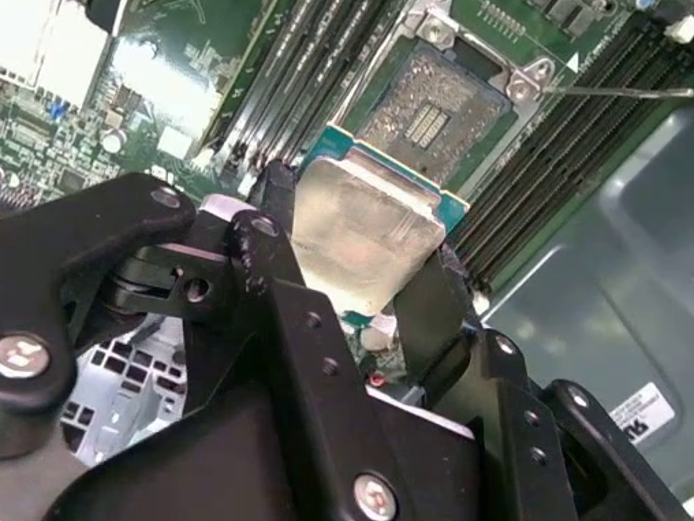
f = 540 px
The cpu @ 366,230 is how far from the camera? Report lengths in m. Somewhere near 0.145 metres.
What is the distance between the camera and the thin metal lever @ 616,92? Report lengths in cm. It's about 24.1 centimetres away.
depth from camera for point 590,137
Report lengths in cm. The depth is 25.4 centimetres.
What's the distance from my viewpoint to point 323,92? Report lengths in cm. Point 323,92 sits about 23.8 centimetres away.
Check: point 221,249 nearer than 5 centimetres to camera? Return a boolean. False
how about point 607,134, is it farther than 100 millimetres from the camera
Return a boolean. True
